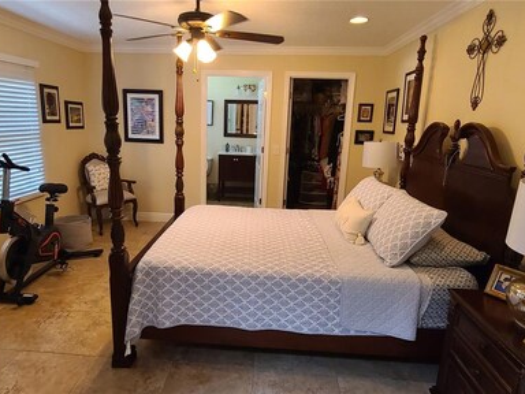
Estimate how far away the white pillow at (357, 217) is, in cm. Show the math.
Endpoints: (337, 207), (366, 230)
Actual size ≈ 26.1 cm
Size in the image = √((366 − 337)² + (230 − 207)²) = 37 px
Focal length ≈ 350 px
Depth = focal length × actual size ÷ size in the image = 350 × 26.1 ÷ 37 = 246.9 cm
